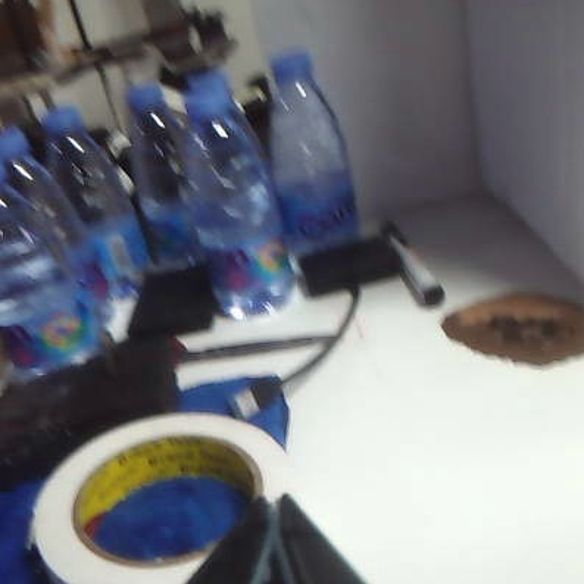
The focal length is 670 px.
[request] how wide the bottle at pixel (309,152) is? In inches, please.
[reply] It's about 2.5 in across.
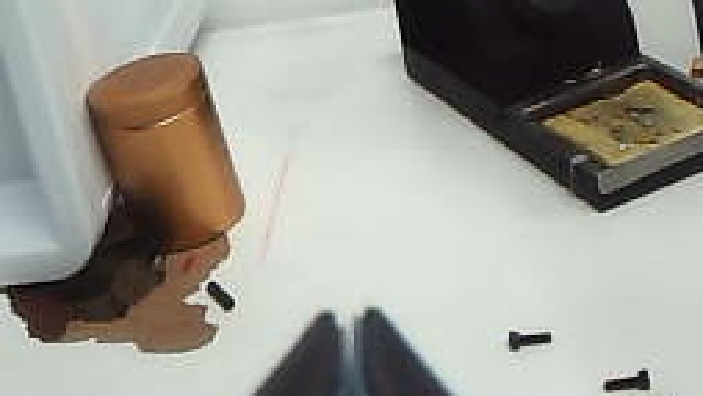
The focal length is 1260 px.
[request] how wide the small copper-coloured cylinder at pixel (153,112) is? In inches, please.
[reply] It's about 1.8 in across.
